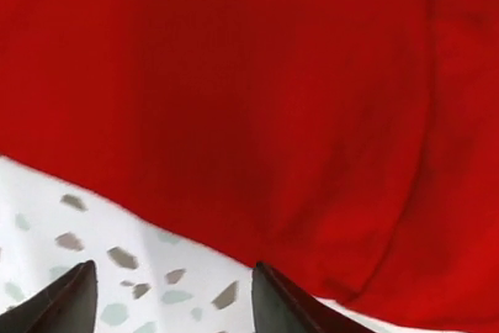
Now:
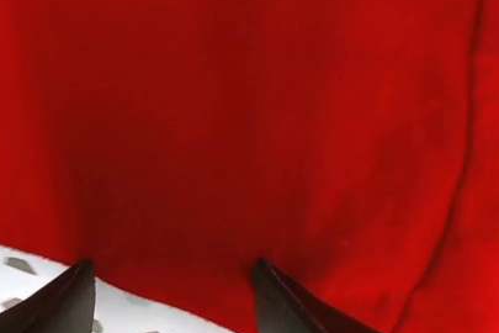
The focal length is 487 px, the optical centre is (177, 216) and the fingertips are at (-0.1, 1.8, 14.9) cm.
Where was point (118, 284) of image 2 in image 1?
[154, 220]
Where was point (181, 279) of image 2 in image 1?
[205, 216]
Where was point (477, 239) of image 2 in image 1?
[444, 173]
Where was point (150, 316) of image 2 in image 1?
[179, 252]
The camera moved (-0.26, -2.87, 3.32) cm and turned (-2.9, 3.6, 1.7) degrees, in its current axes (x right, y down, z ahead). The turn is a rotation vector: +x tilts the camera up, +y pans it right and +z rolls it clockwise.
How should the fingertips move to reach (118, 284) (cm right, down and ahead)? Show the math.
Same point in image 1: (154, 220)
Lens distortion: small
Without the rotation = (154, 220) rotated by (2.9, -3.6, -1.7) degrees = (123, 196)
Disparity in y = 196 - 284 = -88 px
Pixels from centre = 196 - 216 = -20 px
Depth = (focal length * move down - pixels from centre * move ahead) / disparity = (487 * (-2.87) - (-20) * 3.32) / (-88) = (-1397.69 - (-66.4)) / (-88) = -1331.29 / (-88) = 15.1 cm
Right of the camera = (x - centre x) * depth / focal length = (118 - 177) * 15.1 / 487 = -1.8 cm
Down from the camera = (y - centre y) * depth / focal length = (284 - 216) * 15.1 / 487 = 2.1 cm
Offset = (right, down, depth) - fingertips = (-1.8, 2.1, 15.1) - (-0.1, 1.8, 14.9) = (-1.7, 0.3, 0.2) cm
Between the fingers? yes
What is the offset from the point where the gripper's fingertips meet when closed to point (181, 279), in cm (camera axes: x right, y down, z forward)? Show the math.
Same point in image 1: (205, 216)
Lens distortion: small
Without the rotation = (205, 216) rotated by (2.9, -3.6, -1.7) degrees = (174, 191)
Disparity in y = 191 - 279 = -88 px
Pixels from centre = 191 - 216 = -25 px
Depth = (focal length * move down - pixels from centre * move ahead) / disparity = (487 * (-2.87) - (-25) * 3.32) / (-88) = (-1397.69 - (-83)) / (-88) = -1314.69 / (-88) = 14.9 cm
Right of the camera = (x - centre x) * depth / focal length = (181 - 177) * 14.9 / 487 = 0.1 cm
Down from the camera = (y - centre y) * depth / focal length = (279 - 216) * 14.9 / 487 = 1.9 cm
Offset = (right, down, depth) - fingertips = (0.1, 1.9, 14.9) - (-0.1, 1.8, 14.9) = (0.2, 0.1, 0.0) cm
Between the fingers? yes
